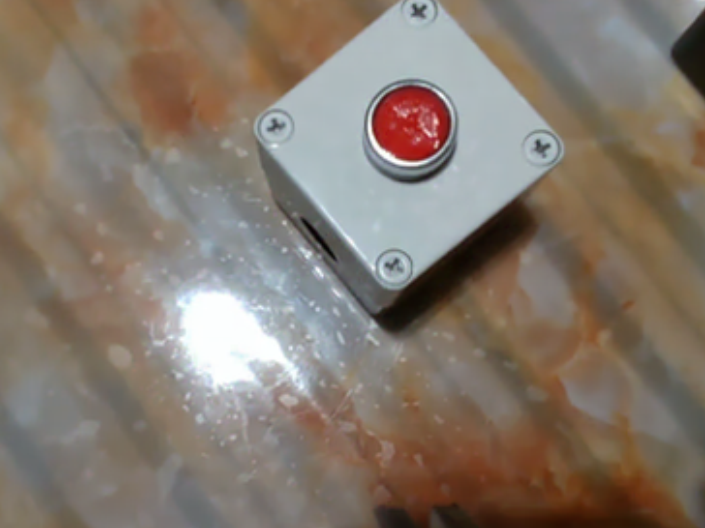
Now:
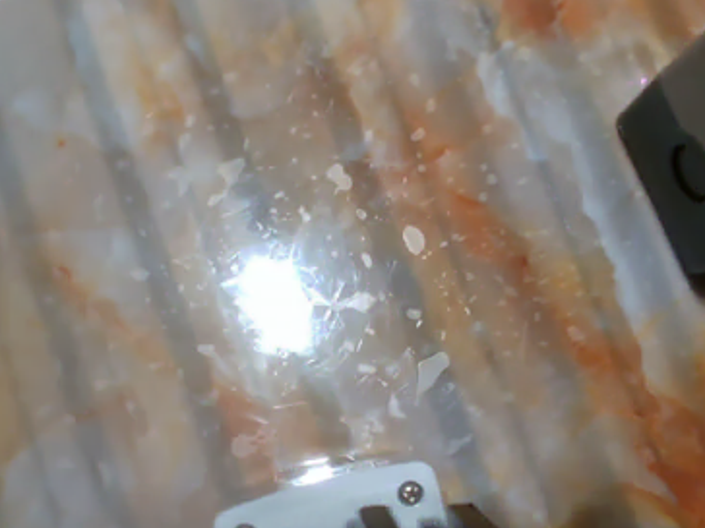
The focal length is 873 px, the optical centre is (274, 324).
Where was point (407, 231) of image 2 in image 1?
[112, 350]
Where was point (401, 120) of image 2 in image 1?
[79, 249]
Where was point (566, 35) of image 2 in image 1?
[206, 127]
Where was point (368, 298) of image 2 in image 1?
[93, 424]
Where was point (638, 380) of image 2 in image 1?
[355, 426]
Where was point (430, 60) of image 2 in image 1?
[90, 186]
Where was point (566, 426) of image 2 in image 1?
[303, 488]
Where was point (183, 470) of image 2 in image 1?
out of view
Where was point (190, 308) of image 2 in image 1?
out of view
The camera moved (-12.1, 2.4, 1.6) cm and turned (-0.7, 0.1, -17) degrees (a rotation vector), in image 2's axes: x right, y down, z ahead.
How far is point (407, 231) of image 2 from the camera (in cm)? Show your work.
Same point in image 1: (112, 350)
Lens distortion: small
Without the rotation = (112, 350) rotated by (0.7, -0.1, 17) degrees = (111, 291)
Disparity in x = 111 - 407 = -296 px
Pixels from centre = 111 - 274 = -163 px
Depth = (focal length * move right - pixels from centre * move ahead) / disparity = (873 * (-12.1) - (-163) * 1.6) / (-296) = (-10563.3 - (-260.8)) / (-296) = -10302.5 / (-296) = 34.8 cm
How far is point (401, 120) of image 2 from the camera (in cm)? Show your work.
Same point in image 1: (79, 249)
Lens distortion: small
Without the rotation = (79, 249) rotated by (0.7, -0.1, 17) degrees = (109, 184)
Disparity in x = 109 - 401 = -292 px
Pixels from centre = 109 - 274 = -165 px
Depth = (focal length * move right - pixels from centre * move ahead) / disparity = (873 * (-12.1) - (-165) * 1.6) / (-292) = (-10563.3 - (-264)) / (-292) = -10299.3 / (-292) = 35.3 cm
